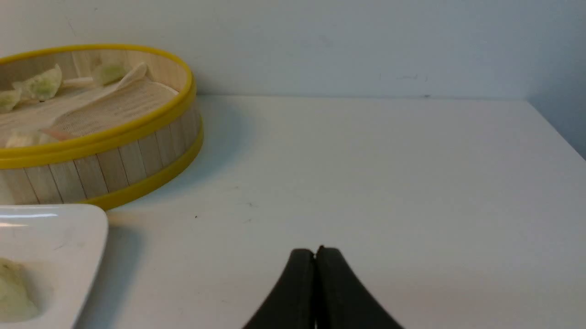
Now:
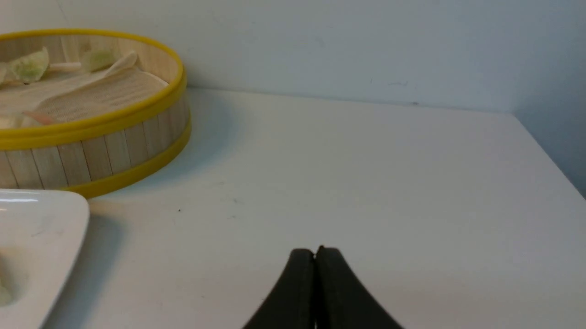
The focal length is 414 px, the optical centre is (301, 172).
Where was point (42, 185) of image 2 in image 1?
[61, 199]
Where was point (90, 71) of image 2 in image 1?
[102, 85]
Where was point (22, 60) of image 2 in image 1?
[36, 78]
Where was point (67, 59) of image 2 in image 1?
[79, 75]
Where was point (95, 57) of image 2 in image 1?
[106, 71]
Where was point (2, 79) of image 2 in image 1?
[19, 98]
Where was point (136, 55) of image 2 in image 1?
[146, 67]
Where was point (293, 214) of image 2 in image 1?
[308, 214]
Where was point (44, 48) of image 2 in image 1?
[56, 65]
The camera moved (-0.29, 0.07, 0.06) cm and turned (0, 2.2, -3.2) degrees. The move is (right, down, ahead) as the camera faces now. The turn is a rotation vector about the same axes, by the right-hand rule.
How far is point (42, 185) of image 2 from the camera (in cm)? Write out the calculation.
Match in image 1: (61, 199)
Lens distortion: small
With the camera's turn undone = (61, 199) rotated by (0, -2.2, 3.2) degrees = (38, 185)
Disparity in x = 38 - 42 = -4 px, too small to triangulate
Depth by eye ≈ 33.8 cm
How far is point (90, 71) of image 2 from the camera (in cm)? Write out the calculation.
Match in image 1: (102, 85)
Lens distortion: small
With the camera's turn undone = (102, 85) rotated by (0, -2.2, 3.2) degrees = (87, 72)
Disparity in x = 87 - 90 = -3 px, too small to triangulate
Depth by eye ≈ 50.4 cm
